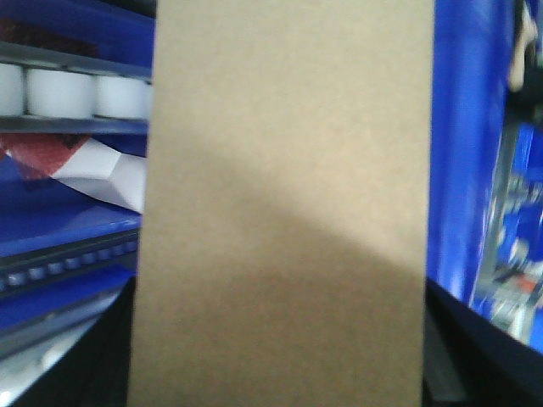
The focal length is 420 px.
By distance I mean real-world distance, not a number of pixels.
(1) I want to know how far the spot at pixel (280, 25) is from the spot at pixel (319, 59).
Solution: 0.4 inches
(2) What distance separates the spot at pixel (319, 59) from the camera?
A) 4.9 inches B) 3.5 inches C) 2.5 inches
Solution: B)
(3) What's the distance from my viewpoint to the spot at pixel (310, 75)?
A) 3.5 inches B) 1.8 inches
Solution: A)
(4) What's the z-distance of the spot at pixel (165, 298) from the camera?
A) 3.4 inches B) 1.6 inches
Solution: A)
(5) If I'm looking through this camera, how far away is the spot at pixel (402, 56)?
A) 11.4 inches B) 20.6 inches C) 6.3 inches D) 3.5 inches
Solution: D)
